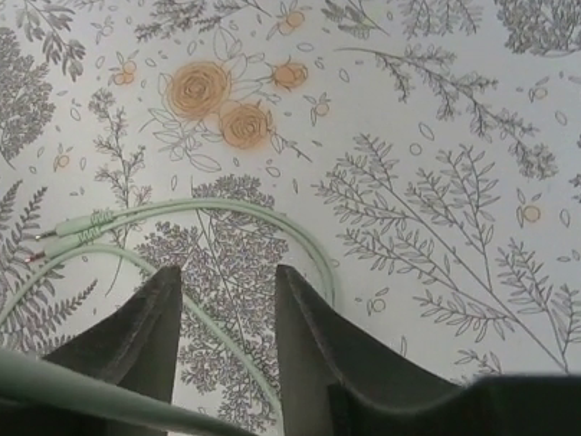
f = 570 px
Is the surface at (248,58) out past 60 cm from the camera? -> No.
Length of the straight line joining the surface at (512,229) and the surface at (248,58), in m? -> 0.173 m.
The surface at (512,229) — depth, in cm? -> 27.6 cm.
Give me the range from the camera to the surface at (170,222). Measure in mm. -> 308 mm.
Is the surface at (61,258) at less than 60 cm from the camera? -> Yes.
